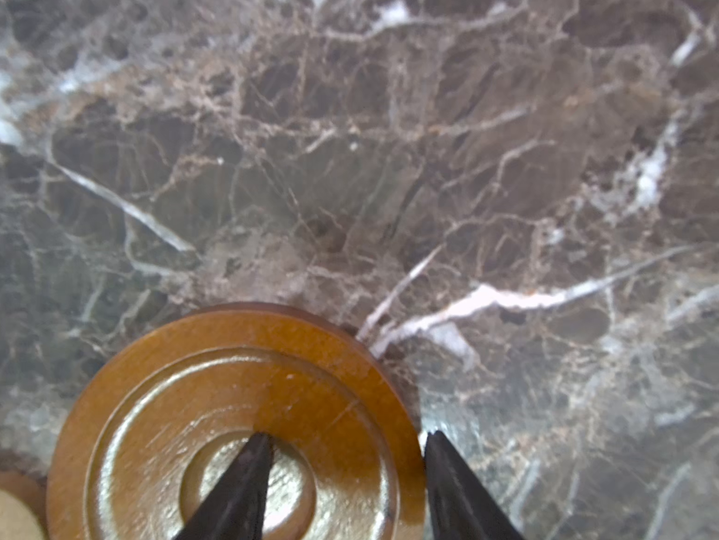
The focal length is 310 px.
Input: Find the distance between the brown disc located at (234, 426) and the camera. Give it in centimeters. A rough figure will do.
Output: About 9 centimeters.
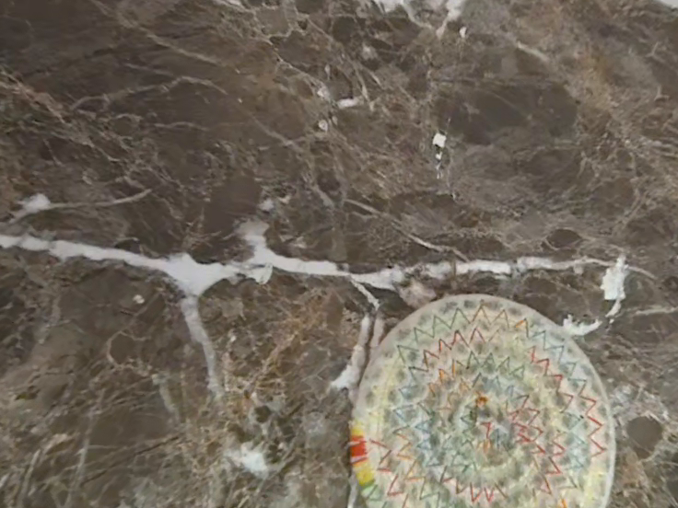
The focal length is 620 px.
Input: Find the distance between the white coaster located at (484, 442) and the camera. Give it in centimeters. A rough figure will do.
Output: About 22 centimeters.
